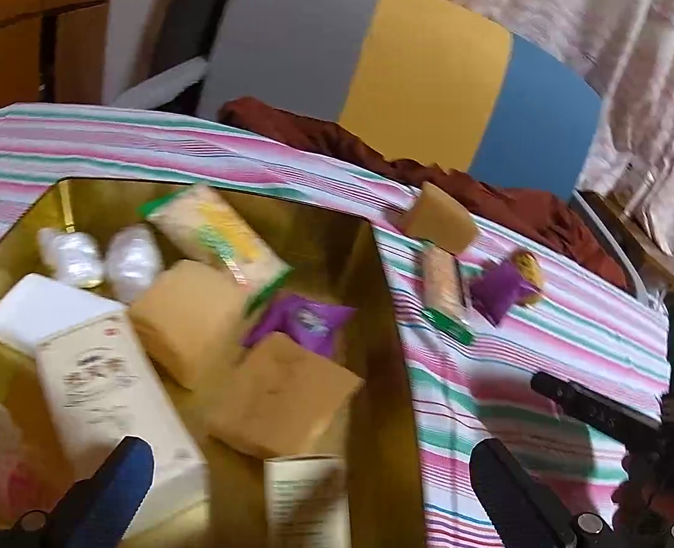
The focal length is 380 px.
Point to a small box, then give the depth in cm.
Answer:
[310, 521], 12.5 cm

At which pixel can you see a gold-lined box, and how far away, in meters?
[394, 366], 0.216 meters

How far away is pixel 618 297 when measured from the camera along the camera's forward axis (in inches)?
21.93

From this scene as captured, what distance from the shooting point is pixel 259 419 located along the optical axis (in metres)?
0.177

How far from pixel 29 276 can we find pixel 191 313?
5.45 inches

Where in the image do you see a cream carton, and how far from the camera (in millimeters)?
(109,384), 140 millimeters

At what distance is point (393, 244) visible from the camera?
38.9 cm

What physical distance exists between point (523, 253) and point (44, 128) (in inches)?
25.63

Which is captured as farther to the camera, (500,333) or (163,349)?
(500,333)

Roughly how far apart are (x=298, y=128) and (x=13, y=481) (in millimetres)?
595

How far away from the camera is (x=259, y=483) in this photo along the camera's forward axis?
7.00 inches

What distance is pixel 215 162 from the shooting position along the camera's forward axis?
0.417 meters

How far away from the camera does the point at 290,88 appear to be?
0.905 meters

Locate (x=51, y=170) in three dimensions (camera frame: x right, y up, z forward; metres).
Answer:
(-0.323, 0.134, 0.339)

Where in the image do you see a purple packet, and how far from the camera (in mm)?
(298, 322), 233 mm

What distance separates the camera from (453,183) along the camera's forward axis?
21.18 inches

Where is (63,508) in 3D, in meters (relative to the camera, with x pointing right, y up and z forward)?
(-0.061, -0.050, 0.056)

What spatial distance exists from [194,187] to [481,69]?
92.5 centimetres

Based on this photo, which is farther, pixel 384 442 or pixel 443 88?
pixel 443 88

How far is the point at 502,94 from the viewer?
2.957ft

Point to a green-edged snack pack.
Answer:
[220, 235]

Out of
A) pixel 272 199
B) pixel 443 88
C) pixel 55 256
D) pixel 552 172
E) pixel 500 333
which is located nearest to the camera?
pixel 55 256
